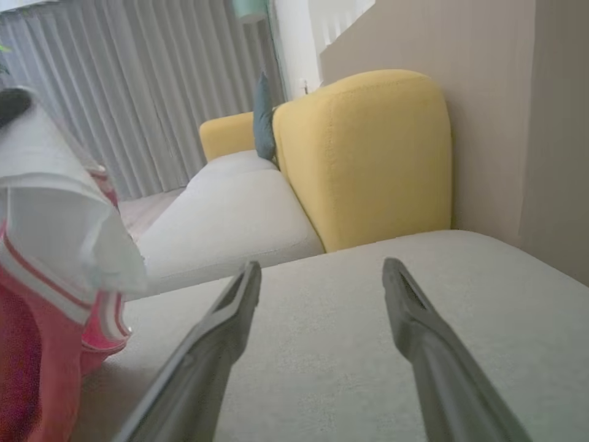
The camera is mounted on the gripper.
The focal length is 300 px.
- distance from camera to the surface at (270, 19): 345 cm
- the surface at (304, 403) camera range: 28 cm
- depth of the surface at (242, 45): 357 cm
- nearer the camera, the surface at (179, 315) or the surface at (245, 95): The surface at (179, 315)
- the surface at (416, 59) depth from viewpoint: 78 cm
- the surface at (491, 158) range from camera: 58 cm
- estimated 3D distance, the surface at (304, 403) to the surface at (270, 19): 396 cm
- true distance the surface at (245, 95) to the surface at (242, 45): 52 cm
